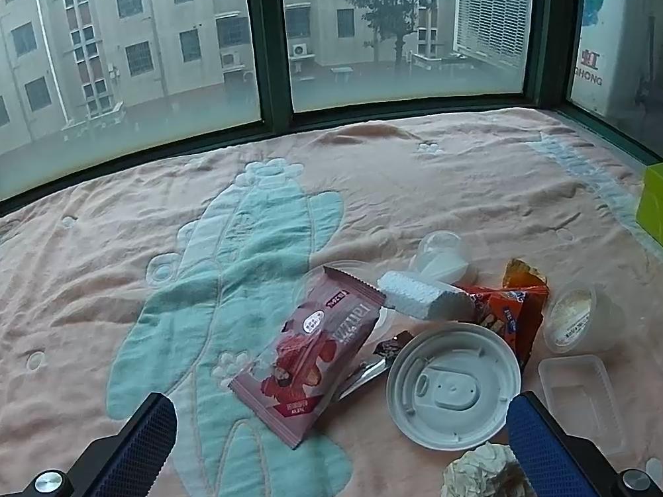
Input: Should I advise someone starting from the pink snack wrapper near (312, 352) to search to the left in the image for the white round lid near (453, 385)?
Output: no
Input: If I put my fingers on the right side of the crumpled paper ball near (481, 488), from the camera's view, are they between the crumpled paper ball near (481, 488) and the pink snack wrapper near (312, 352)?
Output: no
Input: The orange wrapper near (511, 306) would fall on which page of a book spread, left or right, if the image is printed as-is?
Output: right
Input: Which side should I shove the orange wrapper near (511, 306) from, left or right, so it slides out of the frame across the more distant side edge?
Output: right
